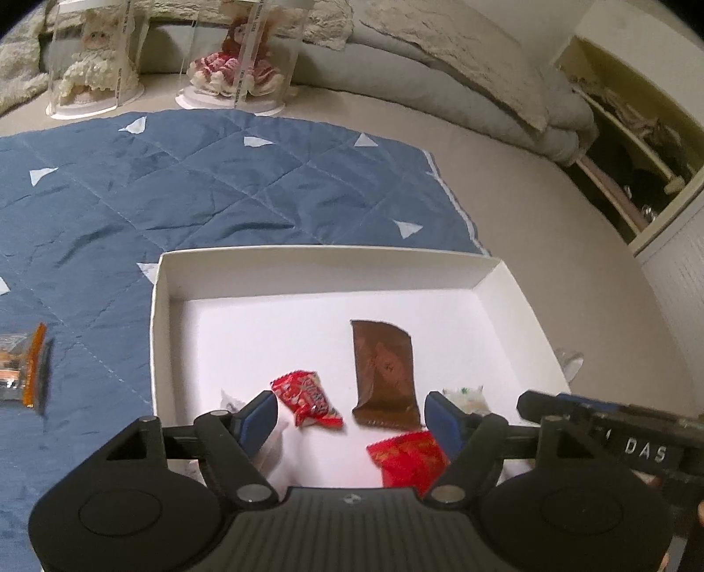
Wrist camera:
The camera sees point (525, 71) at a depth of 28.9 inches.
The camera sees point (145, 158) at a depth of 11.0 inches.
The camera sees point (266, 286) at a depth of 9.8 inches.
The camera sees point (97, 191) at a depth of 9.3 inches.
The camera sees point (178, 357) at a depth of 8.0 inches.
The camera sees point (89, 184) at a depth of 9.3 inches.
